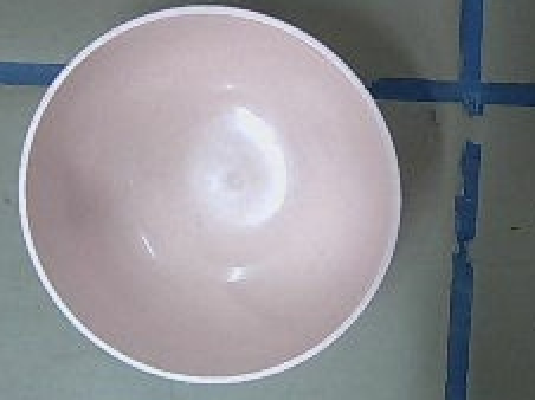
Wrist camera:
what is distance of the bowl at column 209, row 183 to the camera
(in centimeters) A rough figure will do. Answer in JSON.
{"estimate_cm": 49}
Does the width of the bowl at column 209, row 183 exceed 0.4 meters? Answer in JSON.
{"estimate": false}
